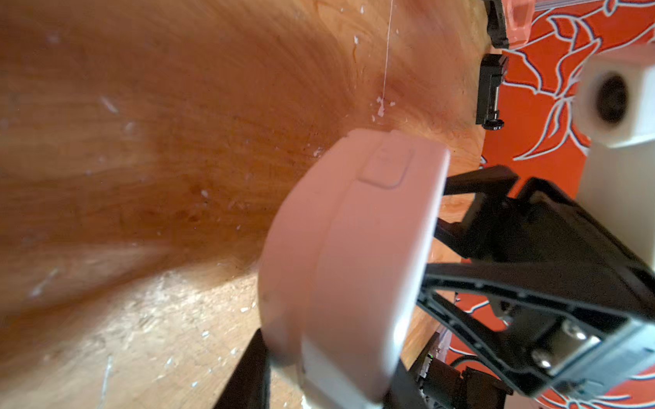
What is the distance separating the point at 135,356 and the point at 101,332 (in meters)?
0.017

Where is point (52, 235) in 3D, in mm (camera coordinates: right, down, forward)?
(-78, 8, 73)

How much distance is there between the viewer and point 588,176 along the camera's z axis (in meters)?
0.150

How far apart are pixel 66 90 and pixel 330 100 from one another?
11.9cm

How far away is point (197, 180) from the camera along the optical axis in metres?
0.103

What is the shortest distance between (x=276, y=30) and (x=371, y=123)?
10.2cm

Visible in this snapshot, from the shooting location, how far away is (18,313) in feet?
0.233

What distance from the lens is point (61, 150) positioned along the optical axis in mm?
71

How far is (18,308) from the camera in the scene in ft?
0.233

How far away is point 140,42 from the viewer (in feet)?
0.259

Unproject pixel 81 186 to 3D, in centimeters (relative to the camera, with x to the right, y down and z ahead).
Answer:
(-7.3, -0.5, 7.6)

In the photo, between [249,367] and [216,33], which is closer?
[249,367]

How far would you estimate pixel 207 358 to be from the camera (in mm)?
124

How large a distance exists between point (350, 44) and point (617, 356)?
206mm

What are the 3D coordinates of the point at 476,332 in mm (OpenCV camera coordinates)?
(83, 66, 149)

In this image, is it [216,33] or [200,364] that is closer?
[216,33]

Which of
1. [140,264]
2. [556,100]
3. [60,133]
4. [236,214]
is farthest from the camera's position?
[556,100]

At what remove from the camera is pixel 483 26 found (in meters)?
0.421

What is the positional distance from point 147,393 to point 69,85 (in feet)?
0.350

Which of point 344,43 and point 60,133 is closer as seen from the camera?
point 60,133

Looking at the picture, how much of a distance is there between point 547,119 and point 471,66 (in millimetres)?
367

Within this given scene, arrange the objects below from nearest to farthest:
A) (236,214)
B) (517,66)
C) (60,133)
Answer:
(60,133), (236,214), (517,66)

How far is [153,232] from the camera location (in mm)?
94
